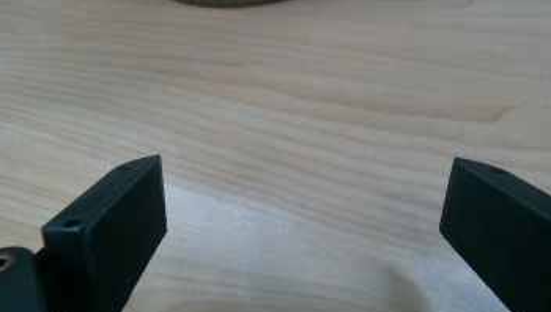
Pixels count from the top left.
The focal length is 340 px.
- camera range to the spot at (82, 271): 6.2cm
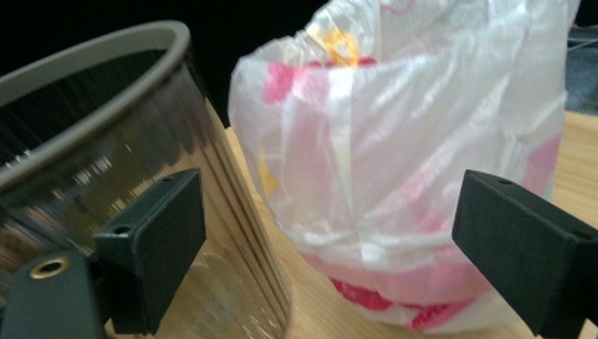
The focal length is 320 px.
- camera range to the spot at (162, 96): 14.5cm
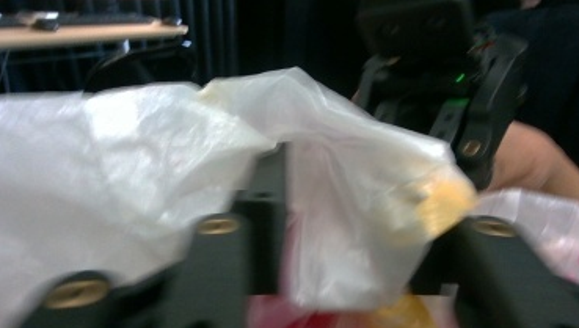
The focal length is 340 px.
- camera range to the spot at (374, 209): 8.8cm
